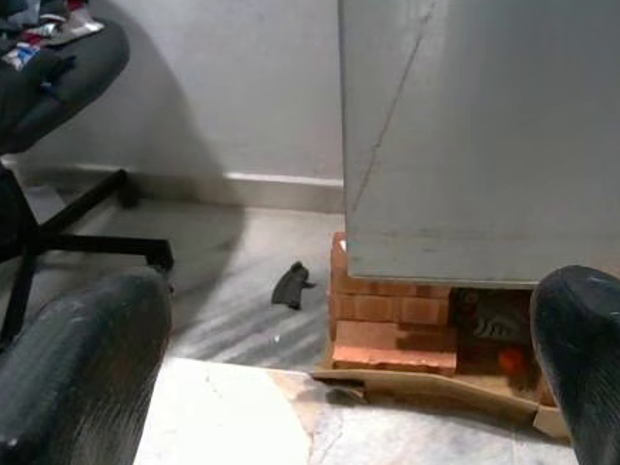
Estimate the true distance between the spot at pixel (254, 287) and the spot at pixel (304, 335).
A. 169 millimeters B. 84 millimeters
Answer:
A
depth check: the spot at pixel (184, 462) beyond the spot at pixel (250, 365)?
A. No B. Yes
Answer:
A
what depth is the spot at pixel (22, 16) at
A. 1994 millimeters B. 993 millimeters C. 4005 millimeters
Answer:
B
Depth reading at the spot at pixel (319, 271)?
A. 1216 millimeters B. 2151 millimeters C. 687 millimeters
Answer:
A
